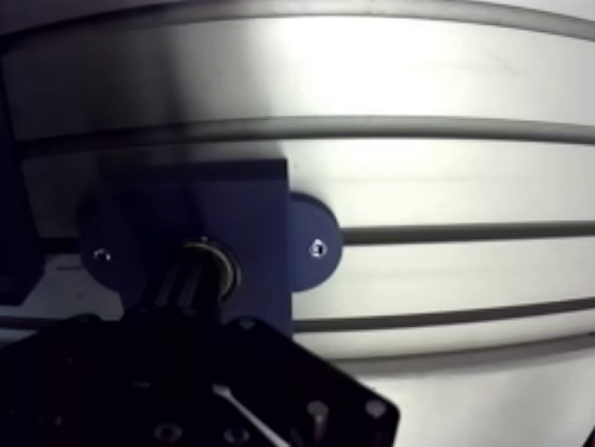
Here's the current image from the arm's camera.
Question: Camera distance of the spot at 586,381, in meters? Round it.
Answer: 0.24 m

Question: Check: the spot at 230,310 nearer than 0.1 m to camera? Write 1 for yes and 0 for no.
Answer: 0

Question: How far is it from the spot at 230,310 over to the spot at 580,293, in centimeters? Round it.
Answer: 19 cm

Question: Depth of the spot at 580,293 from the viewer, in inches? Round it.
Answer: 9 in

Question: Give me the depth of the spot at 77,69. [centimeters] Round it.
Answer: 16 cm

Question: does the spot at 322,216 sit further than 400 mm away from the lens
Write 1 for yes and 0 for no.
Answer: 0

